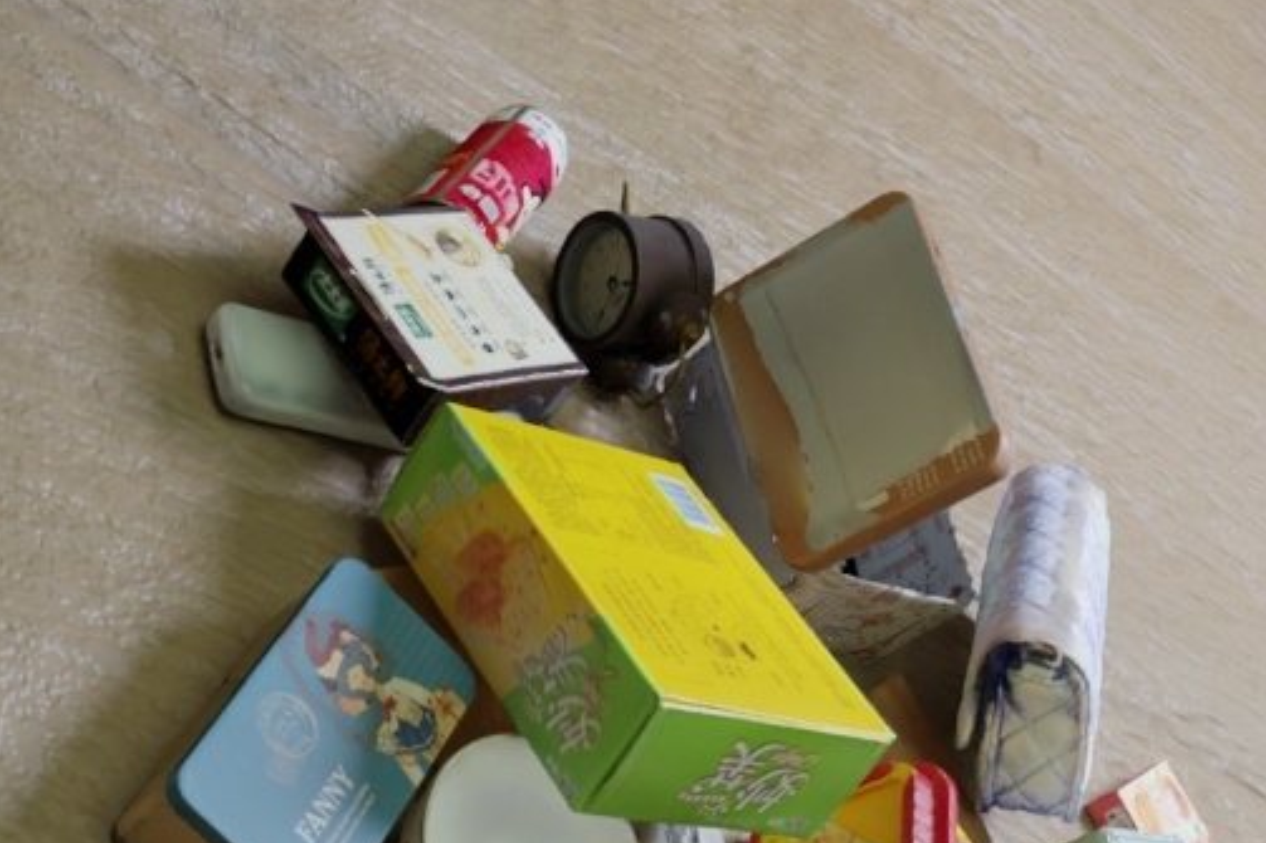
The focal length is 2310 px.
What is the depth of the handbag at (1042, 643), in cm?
130.5
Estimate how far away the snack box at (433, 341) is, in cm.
109.3
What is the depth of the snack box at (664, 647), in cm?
104.2
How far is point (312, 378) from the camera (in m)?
1.085
